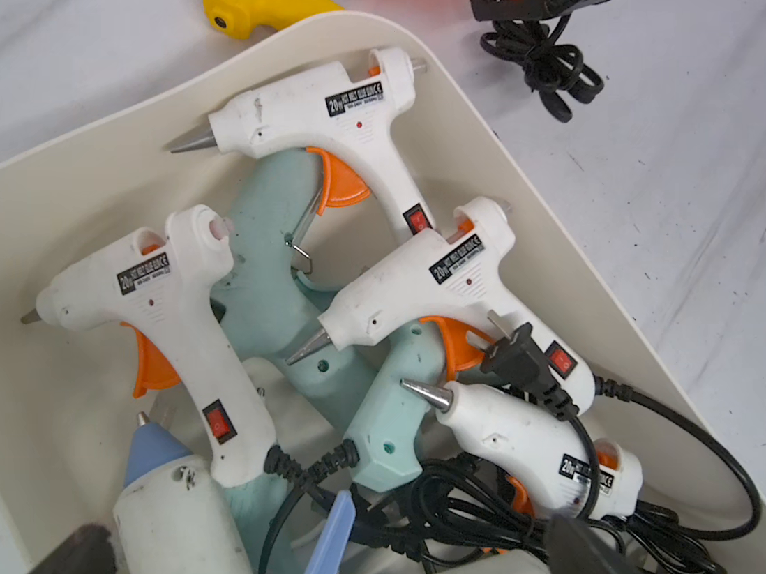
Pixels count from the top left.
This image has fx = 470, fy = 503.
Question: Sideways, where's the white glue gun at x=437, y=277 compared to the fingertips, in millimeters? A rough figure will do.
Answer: right 55mm

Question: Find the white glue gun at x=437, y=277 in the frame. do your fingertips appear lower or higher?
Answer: lower

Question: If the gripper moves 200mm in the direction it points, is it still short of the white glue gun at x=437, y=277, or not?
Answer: no

